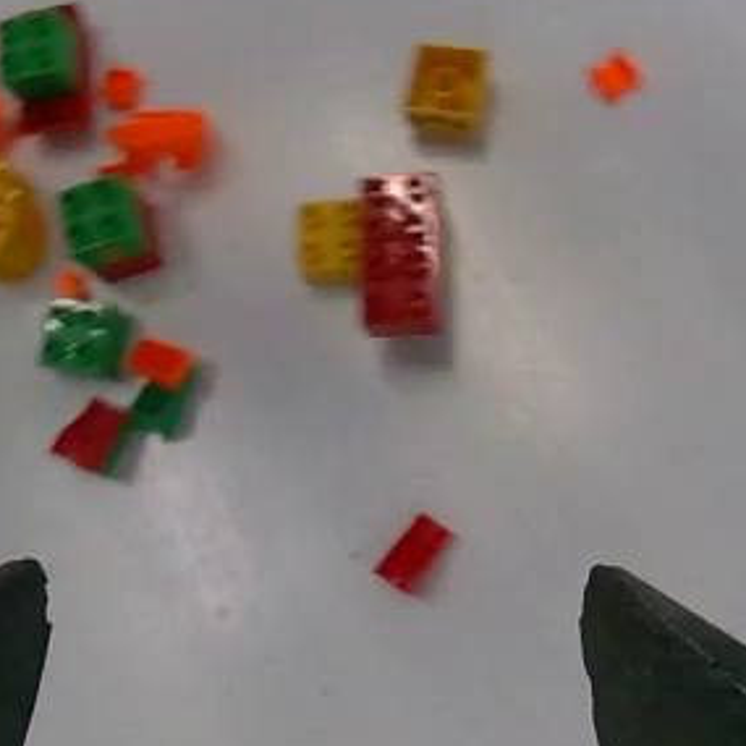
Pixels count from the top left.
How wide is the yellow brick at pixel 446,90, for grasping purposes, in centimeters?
3.4 centimeters, roughly.
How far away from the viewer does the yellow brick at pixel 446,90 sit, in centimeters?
Approximately 44.7 centimeters.
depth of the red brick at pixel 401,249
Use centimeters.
The camera is 41.6 centimeters from the red brick at pixel 401,249.
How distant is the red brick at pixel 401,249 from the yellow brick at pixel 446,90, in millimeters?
Straight line: 85 millimeters.
